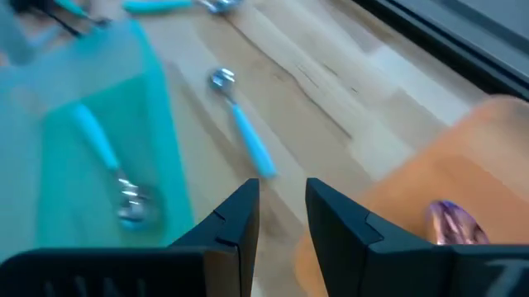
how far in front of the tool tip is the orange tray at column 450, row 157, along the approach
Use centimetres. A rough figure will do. About 12 centimetres.
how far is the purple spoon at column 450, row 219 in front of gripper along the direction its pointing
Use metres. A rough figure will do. 0.06 metres more.
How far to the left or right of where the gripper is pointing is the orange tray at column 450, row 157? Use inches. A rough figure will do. Estimate: 6 inches to the right.
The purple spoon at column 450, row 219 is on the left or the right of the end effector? Pretty sure it's right.
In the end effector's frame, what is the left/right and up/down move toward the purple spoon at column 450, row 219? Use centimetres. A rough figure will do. You'd move 12 centimetres to the right and 6 centimetres down.
